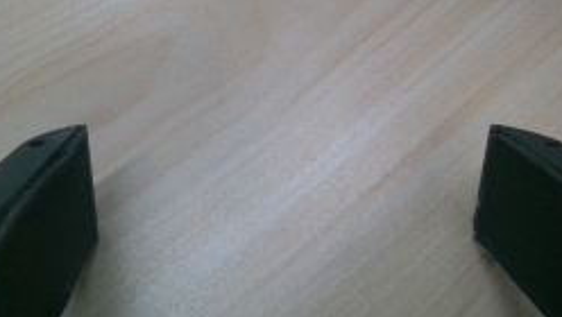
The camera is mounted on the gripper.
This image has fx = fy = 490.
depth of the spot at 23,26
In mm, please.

Roughly 123 mm.

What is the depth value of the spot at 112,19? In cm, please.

Somewhere near 12.6 cm.

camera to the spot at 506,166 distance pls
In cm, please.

Around 8.8 cm.

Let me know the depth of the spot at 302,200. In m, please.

Depth: 0.110 m.

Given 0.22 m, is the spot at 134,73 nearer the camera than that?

Yes.

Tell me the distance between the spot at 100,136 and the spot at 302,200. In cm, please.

roughly 4.9 cm

